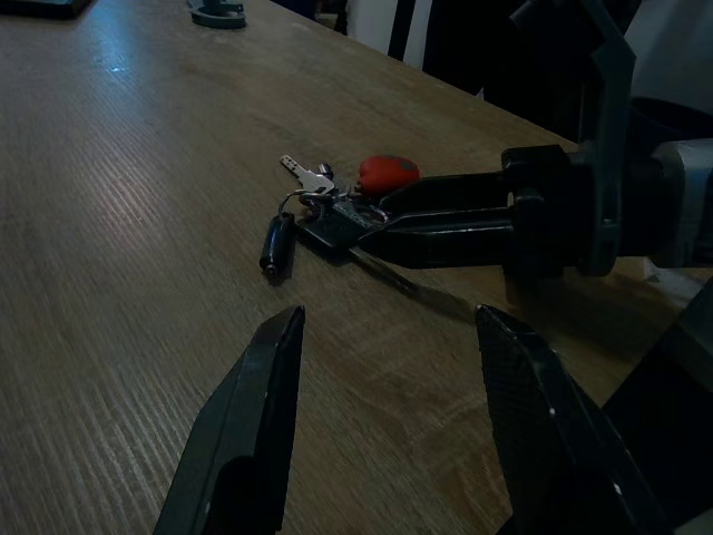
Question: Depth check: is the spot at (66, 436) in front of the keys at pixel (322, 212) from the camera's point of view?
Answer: Yes

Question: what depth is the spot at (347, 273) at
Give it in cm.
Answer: 23.6 cm

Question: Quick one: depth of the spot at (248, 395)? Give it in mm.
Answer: 77 mm

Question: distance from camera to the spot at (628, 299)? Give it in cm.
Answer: 25.7 cm

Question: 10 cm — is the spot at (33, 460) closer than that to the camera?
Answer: No

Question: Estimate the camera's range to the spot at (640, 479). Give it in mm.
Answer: 63 mm

